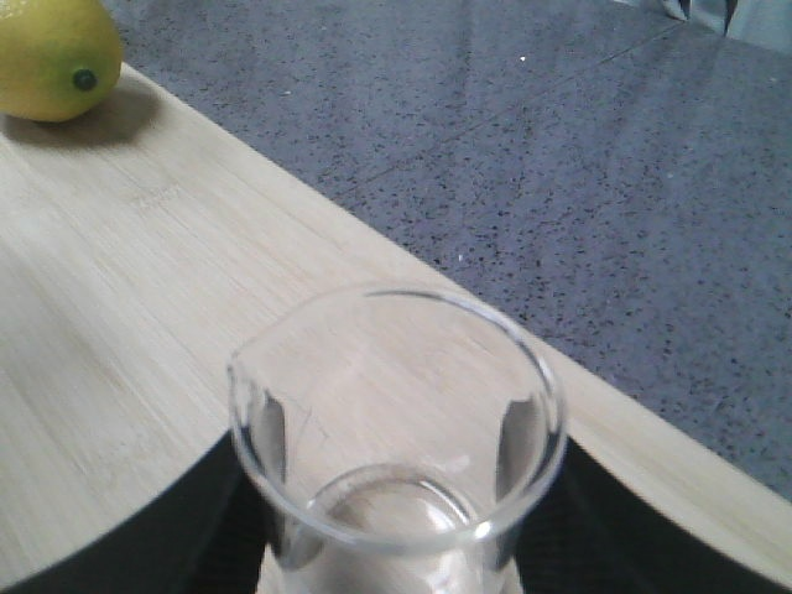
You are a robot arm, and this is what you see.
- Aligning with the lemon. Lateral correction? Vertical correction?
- 5.0 inches to the left, 2.8 inches up.
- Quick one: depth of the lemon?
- About 9.1 inches.
